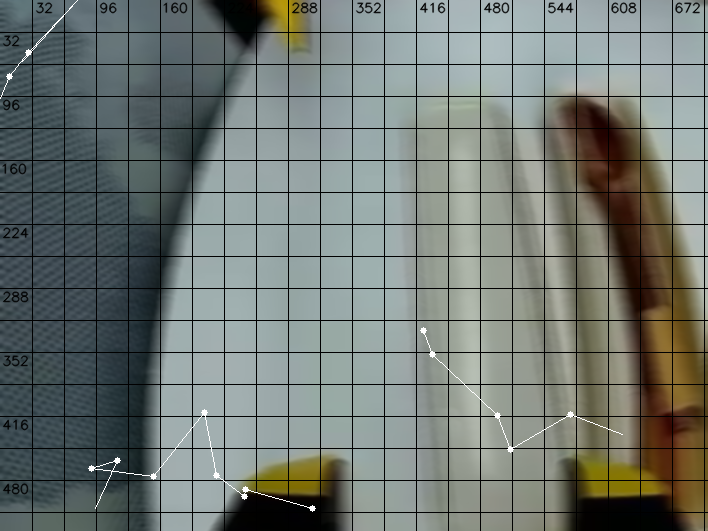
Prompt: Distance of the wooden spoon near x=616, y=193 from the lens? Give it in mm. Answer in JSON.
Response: {"answer_mm": 165}

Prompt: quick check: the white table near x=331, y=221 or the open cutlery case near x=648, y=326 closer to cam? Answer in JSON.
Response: {"answer": "open cutlery case"}

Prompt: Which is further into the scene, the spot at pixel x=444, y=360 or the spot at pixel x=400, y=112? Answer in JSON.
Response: {"answer": "spot at pixel x=400, y=112"}

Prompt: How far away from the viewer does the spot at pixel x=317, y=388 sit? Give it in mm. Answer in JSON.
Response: {"answer_mm": 161}

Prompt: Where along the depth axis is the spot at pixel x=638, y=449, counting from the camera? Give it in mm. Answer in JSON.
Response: {"answer_mm": 116}

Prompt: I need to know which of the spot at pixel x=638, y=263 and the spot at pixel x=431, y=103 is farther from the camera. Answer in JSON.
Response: {"answer": "spot at pixel x=431, y=103"}

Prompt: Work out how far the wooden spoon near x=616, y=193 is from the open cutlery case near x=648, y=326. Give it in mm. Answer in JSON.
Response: {"answer_mm": 72}

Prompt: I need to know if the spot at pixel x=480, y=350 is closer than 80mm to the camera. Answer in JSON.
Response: {"answer": false}

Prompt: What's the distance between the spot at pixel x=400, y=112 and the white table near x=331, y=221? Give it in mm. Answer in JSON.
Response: {"answer_mm": 85}

